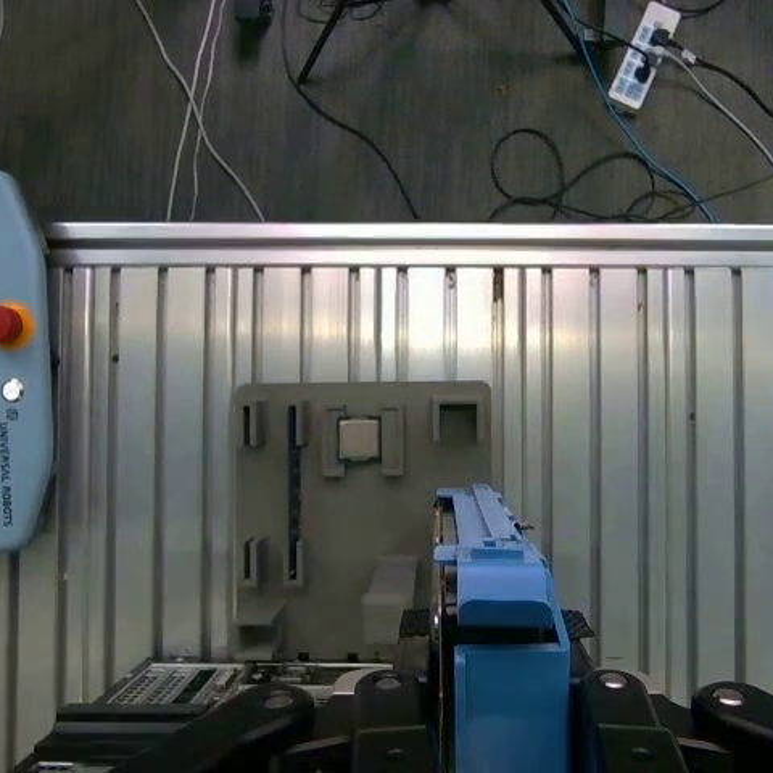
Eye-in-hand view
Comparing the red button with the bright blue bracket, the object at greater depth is the red button.
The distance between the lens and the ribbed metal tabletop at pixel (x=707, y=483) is 529 mm.
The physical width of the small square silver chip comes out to 32 mm.
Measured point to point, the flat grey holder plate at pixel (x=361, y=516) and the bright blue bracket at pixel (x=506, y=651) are 408 mm apart.
